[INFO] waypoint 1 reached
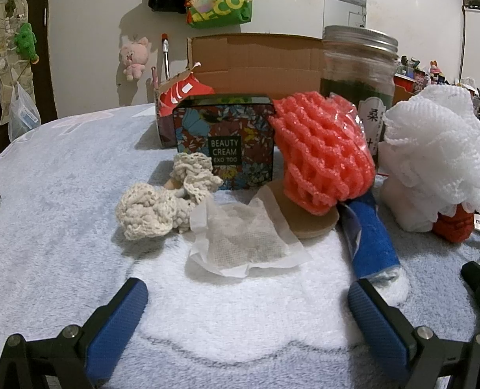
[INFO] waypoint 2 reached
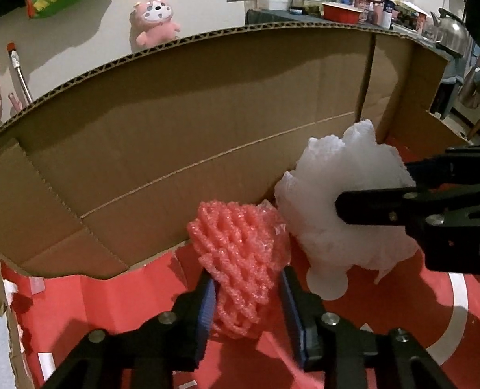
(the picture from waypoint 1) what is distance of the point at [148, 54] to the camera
Somewhere near 114.7 cm.
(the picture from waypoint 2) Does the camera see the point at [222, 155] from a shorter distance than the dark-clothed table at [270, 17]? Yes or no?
yes
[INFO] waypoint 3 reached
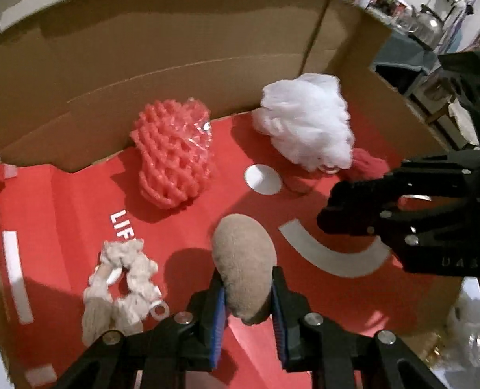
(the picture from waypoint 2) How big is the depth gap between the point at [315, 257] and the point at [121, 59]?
The point at [315, 257] sits 6.0 cm further back.
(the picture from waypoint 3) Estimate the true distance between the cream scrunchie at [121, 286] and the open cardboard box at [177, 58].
I'd say 15.8 cm.
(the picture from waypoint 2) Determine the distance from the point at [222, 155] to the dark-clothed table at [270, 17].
Looks like 95.1 cm.
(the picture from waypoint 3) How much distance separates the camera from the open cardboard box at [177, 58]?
The depth is 14.6 cm.
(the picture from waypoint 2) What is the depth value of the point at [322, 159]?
Around 13.0 cm.
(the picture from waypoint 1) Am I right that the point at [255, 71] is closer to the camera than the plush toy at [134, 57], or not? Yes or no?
yes
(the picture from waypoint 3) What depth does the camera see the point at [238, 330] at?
Close to 13.7 cm.
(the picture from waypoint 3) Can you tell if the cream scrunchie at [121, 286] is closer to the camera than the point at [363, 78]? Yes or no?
yes
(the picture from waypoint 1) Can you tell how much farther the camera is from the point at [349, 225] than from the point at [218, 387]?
The point at [349, 225] sits 6.2 cm further back.
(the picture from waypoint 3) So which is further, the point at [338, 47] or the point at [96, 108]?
The point at [338, 47] is farther.
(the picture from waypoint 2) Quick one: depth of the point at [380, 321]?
Somewhere near 12.9 cm.
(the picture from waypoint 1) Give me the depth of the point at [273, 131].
Roughly 15.9 cm.
